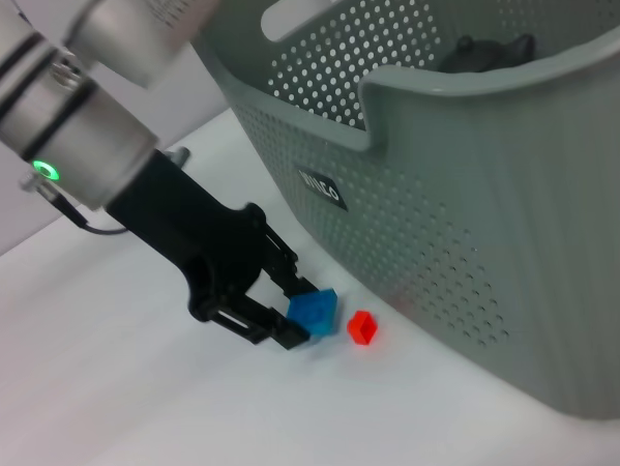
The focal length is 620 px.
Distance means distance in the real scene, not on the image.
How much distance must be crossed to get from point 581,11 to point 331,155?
10.65 inches

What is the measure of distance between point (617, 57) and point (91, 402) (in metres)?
0.422

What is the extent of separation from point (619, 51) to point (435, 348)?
0.235 m

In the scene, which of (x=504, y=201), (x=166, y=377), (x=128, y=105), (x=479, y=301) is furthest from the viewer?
(x=128, y=105)

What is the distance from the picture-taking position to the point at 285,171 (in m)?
0.407

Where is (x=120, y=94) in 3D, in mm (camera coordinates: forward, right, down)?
(721, -215, -157)

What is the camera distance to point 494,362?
12.35 inches

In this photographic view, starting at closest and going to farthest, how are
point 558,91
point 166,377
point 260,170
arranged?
point 558,91 → point 166,377 → point 260,170

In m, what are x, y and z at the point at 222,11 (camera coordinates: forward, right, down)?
(0.458, -0.064, -0.160)

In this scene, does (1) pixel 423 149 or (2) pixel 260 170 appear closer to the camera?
(1) pixel 423 149

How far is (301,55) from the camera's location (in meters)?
0.498

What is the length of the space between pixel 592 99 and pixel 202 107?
2.123 ft

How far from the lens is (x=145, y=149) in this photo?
0.318m

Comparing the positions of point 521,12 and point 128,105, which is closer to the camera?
point 521,12

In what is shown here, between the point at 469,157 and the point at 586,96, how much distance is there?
4.3 cm

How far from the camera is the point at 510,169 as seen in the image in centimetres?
19.7

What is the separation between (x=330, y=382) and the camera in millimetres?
382

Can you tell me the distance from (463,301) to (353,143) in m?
0.092

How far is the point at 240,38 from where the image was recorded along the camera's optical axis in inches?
18.61

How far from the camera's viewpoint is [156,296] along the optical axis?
1.751 ft

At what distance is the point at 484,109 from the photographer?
183mm

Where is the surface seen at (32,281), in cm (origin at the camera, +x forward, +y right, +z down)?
(65.0, -28.3, 4.9)

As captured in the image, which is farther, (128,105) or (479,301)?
(128,105)
